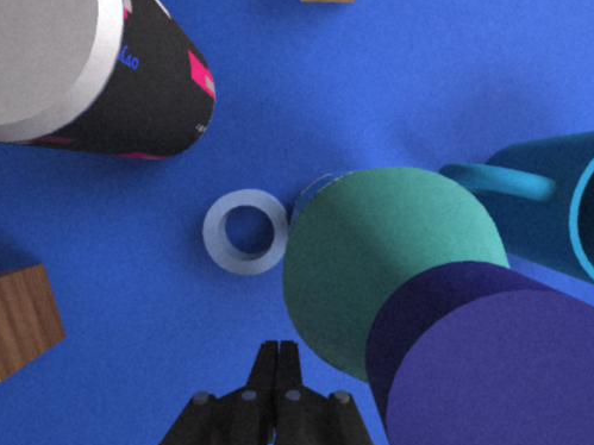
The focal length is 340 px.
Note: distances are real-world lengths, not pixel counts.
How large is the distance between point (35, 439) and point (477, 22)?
384 millimetres

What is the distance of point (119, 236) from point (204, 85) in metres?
0.11

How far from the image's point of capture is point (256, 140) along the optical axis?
0.20 m

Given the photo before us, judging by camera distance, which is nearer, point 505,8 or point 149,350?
point 505,8

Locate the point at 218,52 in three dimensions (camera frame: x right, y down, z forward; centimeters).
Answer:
(-4.5, -9.7, 19.5)

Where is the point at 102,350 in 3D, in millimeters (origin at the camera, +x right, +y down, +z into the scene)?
(-126, 83, 220)

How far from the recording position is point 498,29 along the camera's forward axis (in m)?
0.19

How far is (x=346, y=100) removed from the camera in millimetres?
198

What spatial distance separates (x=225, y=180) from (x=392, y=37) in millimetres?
126

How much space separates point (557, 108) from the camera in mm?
197

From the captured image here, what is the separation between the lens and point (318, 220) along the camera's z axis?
0.266 ft

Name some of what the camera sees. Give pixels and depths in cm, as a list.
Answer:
- mug (554, 205): 13.7 cm
- bottle (443, 325): 3.7 cm
- can (98, 76): 9.4 cm

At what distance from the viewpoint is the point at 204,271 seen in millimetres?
212

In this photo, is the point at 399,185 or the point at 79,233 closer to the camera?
the point at 399,185

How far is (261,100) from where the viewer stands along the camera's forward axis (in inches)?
7.80

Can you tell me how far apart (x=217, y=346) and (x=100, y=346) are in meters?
0.08

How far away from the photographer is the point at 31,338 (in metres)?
0.19

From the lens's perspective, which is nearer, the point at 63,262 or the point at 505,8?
the point at 505,8
